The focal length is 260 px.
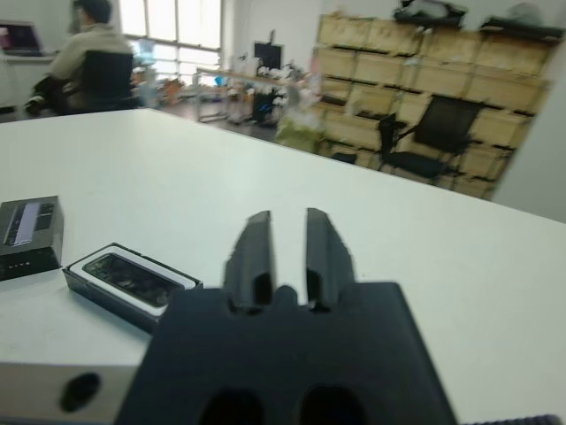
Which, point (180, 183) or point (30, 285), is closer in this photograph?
point (30, 285)

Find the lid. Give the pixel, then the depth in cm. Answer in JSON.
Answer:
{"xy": [31, 226], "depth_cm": 24.9}

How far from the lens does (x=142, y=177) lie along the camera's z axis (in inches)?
17.26

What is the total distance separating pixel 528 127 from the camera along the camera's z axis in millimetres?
2018

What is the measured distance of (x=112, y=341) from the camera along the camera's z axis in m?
0.192

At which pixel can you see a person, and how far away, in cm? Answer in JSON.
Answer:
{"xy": [89, 45], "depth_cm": 160.0}

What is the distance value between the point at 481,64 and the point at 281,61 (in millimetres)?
2347

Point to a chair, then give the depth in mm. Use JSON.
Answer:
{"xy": [433, 136], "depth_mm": 2109}

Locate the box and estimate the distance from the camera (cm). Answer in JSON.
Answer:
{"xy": [133, 282], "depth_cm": 21.7}

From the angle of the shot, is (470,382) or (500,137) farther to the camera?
(500,137)

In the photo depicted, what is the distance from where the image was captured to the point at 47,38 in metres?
2.493

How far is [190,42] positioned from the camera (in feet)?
13.320

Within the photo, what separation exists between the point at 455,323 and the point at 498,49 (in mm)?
2813

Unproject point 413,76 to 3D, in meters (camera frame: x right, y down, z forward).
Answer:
(1.051, -1.307, 2.269)

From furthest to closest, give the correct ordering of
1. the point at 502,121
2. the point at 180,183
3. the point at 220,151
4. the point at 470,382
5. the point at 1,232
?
the point at 502,121
the point at 220,151
the point at 180,183
the point at 1,232
the point at 470,382

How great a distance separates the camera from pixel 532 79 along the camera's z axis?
191.1 cm

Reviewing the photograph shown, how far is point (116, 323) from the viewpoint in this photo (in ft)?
0.669

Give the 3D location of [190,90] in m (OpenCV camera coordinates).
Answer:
(-1.478, -1.981, 3.806)

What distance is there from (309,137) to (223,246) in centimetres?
228.7

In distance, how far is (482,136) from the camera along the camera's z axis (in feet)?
7.125

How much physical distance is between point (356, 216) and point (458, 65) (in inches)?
96.84
